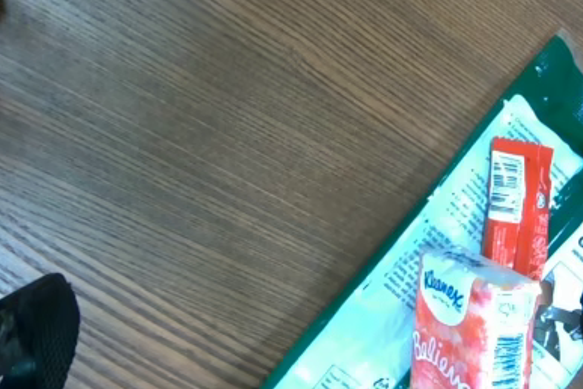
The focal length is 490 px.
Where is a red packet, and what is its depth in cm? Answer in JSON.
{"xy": [517, 214], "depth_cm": 22.8}
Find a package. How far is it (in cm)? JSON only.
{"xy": [476, 299], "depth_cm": 18.8}
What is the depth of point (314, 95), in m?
0.232
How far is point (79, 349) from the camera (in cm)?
21.5
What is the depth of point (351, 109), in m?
0.236
